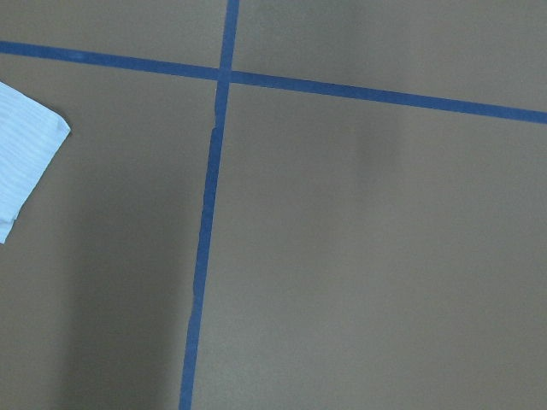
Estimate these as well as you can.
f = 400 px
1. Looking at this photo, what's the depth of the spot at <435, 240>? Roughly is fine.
I'd say 34 centimetres.
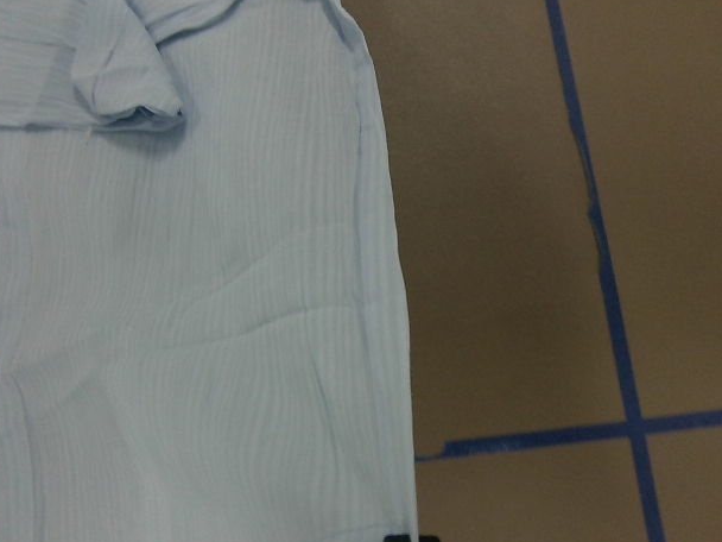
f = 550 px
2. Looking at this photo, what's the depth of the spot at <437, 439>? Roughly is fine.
I'd say 34 centimetres.
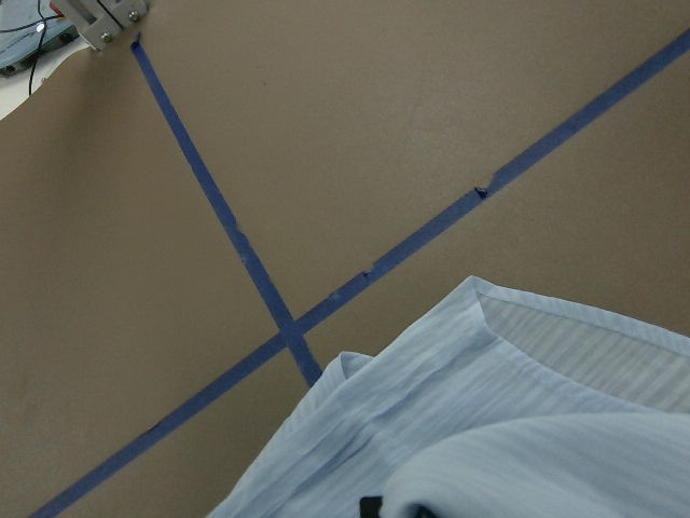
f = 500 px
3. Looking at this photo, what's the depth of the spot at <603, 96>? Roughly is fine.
I'd say 26 centimetres.
